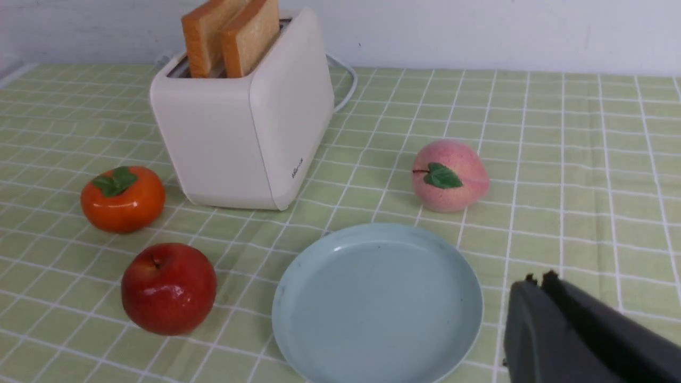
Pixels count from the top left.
**Between the orange persimmon and the image centre, which has the smaller pixel x-coordinate, the object or the centre?
A: the centre
B: the object**
B

**Dragging the orange persimmon to the left in the image: toward the centre or away from the centre?
A: toward the centre
B: away from the centre**
B

**For the longest reach from an image edge to the peach, should the arm enter from the right or left edge?
A: right
B: left**
B

**If you faced the camera, which of your ears, right or left, would be farther from the peach?
A: right
B: left**
A

